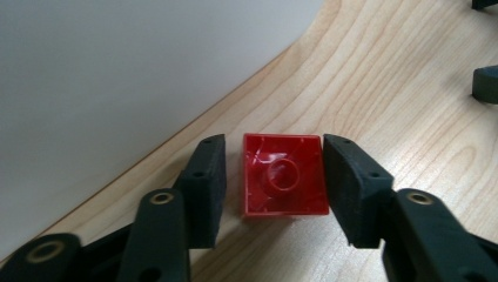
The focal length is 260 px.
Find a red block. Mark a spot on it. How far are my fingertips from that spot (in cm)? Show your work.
Where the fingertips would meet: at (271, 158), depth ≈ 11.4 cm
Red block: at (284, 180), depth ≈ 8.8 cm
Ahead = object depth - fingertip depth = 8.8 - 11.4 = -2.6 cm
Right of the fingertips ≈ 0.3 cm
Down from the fingertips ≈ 0.6 cm
Total distance = sqrt(ahead^2 + right^2 + down^2) = sqrt((-2.6)^2 + 0.3^2 + 0.6^2) = 2.7 cm
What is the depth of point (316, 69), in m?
0.14
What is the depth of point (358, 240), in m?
0.07
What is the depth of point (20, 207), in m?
0.07
